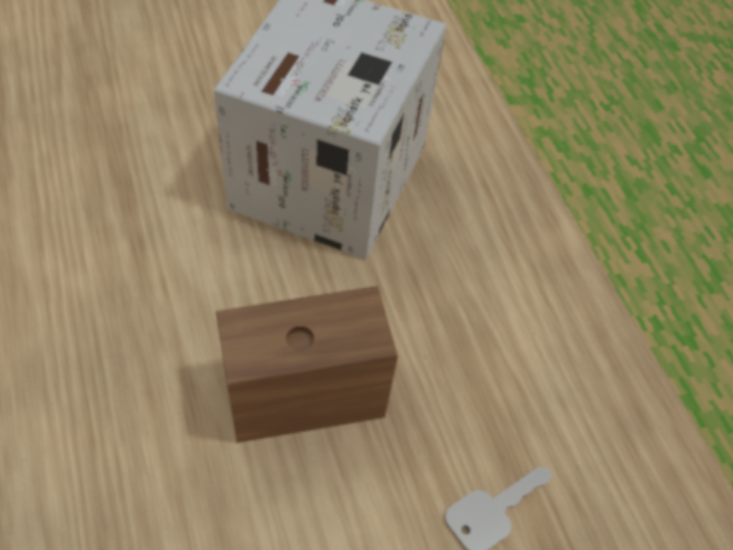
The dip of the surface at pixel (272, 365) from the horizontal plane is 0 degrees.
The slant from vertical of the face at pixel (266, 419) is 0 degrees.
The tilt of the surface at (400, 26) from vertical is 90 degrees.
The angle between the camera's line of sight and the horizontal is 55 degrees.
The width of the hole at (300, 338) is 0.4 inches.
